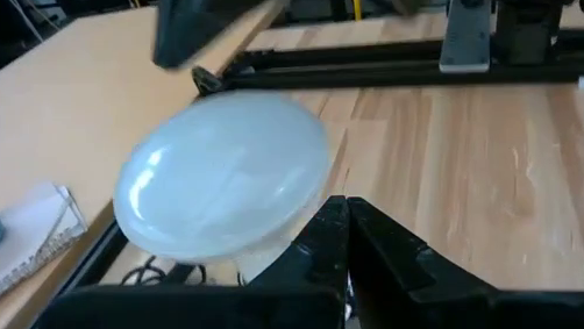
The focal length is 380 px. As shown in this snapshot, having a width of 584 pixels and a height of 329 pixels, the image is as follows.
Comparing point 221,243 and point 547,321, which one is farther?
point 221,243

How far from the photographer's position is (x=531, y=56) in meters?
0.37

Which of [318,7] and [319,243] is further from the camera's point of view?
[318,7]

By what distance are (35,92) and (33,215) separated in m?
0.46

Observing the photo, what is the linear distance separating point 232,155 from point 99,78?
27.45 inches

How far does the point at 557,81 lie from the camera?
14.40 inches

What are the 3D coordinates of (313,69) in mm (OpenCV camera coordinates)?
(29, -127, 495)

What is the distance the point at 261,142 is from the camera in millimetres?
159

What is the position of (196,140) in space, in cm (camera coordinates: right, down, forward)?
(-4.2, -1.1, 16.5)

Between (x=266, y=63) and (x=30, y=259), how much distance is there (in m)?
0.36

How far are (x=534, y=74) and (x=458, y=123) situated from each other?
0.313 ft

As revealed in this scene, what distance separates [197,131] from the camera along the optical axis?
16.7 cm

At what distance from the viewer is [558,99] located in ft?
1.15

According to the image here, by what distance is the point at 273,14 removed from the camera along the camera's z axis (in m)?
0.76

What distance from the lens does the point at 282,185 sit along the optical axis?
14.7cm

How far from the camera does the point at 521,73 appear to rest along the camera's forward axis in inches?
14.77

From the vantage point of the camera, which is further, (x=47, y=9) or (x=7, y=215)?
(x=47, y=9)

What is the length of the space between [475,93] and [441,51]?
2.59 inches

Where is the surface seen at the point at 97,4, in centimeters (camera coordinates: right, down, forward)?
(-180.7, -149.1, 346.8)

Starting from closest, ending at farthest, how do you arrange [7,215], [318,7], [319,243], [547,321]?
[547,321] → [319,243] → [7,215] → [318,7]

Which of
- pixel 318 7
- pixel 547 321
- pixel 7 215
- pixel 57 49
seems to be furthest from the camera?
pixel 318 7

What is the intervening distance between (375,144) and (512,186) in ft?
0.43

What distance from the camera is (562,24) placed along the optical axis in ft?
1.36
